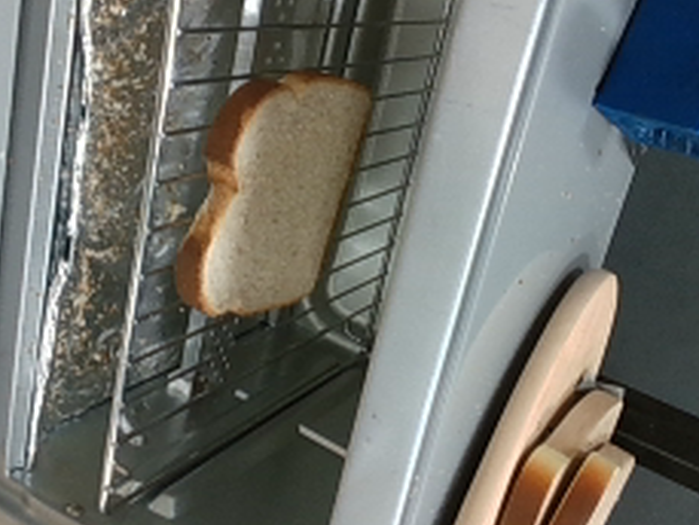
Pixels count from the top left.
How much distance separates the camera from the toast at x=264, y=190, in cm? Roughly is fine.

Around 36 cm

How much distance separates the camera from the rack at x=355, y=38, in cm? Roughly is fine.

Around 48 cm

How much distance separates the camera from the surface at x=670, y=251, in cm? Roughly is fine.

Around 58 cm

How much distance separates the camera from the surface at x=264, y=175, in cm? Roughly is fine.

Around 35 cm

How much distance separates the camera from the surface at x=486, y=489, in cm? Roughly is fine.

Around 35 cm

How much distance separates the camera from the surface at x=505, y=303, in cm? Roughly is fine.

Around 33 cm

